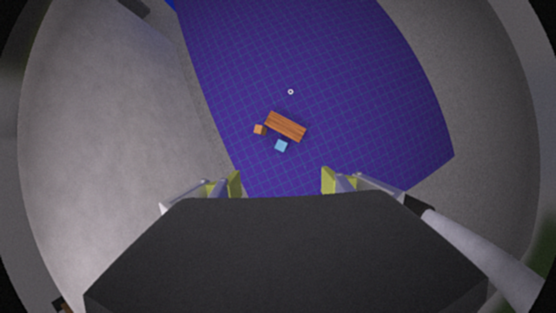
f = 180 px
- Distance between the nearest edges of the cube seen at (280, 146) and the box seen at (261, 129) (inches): 1.6
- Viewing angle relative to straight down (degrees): 6
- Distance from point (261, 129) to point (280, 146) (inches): 3.1
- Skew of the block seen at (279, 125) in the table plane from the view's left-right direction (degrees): 28
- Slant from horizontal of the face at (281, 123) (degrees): 0
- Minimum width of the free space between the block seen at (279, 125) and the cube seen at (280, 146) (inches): 0.6
